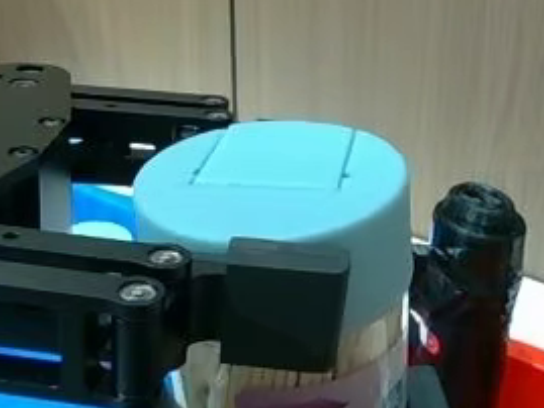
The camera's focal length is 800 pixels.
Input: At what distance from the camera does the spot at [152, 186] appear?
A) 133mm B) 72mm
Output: A)
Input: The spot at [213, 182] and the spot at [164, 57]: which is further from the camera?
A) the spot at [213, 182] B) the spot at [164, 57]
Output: B)
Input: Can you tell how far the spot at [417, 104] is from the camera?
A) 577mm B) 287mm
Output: A)
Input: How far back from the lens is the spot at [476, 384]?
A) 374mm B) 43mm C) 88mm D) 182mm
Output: A)
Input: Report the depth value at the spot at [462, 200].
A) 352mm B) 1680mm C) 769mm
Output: A)
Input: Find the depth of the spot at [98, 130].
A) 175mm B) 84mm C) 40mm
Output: A)
